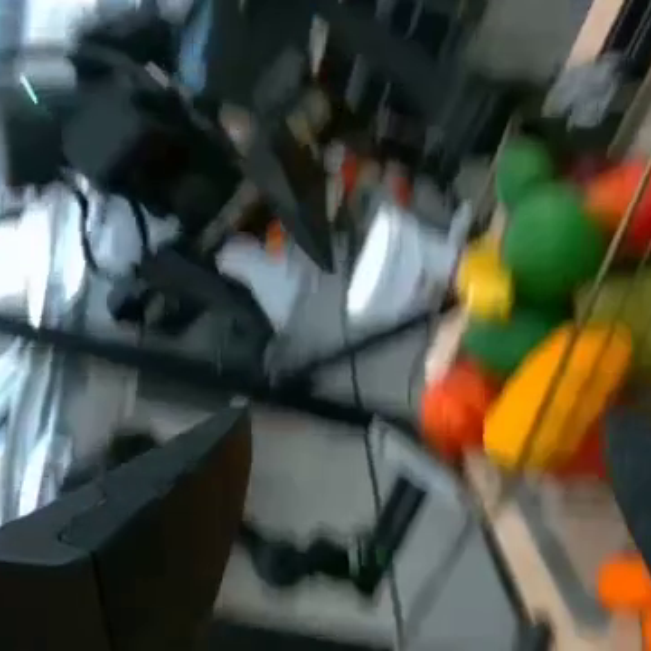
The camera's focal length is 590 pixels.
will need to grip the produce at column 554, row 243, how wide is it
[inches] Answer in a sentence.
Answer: The real width of the produce at column 554, row 243 is roughly 2.3 in.
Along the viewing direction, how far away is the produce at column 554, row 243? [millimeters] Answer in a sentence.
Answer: The depth of the produce at column 554, row 243 is 368 mm.
